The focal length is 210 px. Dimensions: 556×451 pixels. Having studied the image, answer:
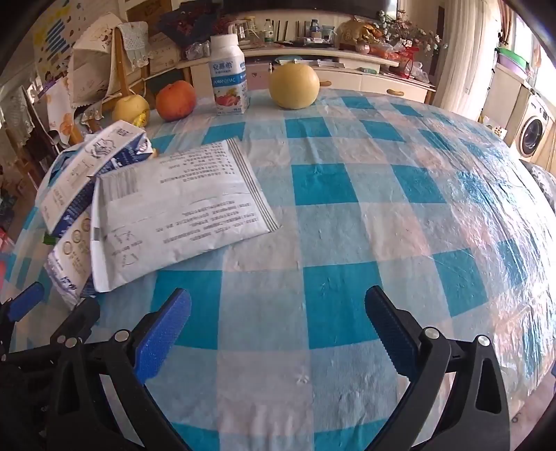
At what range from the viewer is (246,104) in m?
0.292

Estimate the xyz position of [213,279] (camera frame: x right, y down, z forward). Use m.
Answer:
(-0.044, 0.033, 0.135)

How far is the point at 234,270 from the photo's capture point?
140mm

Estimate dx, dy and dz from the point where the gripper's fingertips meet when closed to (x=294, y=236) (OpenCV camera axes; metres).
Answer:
(0.010, -0.031, 0.027)

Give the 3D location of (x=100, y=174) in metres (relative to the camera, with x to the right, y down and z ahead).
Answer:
(-0.134, -0.041, 0.114)

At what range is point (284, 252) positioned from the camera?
0.148 metres

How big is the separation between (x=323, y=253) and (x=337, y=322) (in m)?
0.049

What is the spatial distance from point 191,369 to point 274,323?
59 mm

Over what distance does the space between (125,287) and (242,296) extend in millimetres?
94

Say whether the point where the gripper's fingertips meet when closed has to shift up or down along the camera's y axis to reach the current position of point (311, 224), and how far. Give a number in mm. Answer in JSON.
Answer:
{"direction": "up", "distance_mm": 40}

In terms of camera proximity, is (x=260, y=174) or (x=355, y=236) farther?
(x=260, y=174)

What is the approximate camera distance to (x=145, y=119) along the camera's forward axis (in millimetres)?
295

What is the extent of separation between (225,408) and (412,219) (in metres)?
0.202

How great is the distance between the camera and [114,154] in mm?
121

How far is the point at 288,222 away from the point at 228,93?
21.9cm

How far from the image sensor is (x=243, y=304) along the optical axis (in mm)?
126

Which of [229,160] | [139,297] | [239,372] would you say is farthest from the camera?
[229,160]

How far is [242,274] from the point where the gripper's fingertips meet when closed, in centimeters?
2.8

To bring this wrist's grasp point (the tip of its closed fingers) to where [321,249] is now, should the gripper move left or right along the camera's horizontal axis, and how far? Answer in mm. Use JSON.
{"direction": "right", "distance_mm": 29}

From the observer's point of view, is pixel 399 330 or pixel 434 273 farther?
pixel 434 273

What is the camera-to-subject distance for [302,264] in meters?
0.142

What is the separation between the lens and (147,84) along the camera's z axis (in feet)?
3.368

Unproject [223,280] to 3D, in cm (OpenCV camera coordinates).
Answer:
(-3.7, 3.4, 13.5)

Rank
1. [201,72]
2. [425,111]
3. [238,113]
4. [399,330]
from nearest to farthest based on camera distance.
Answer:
[399,330] → [238,113] → [425,111] → [201,72]

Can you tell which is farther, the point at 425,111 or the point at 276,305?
the point at 425,111

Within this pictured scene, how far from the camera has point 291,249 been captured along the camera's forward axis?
15.0 cm

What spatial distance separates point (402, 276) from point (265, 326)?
0.101 meters
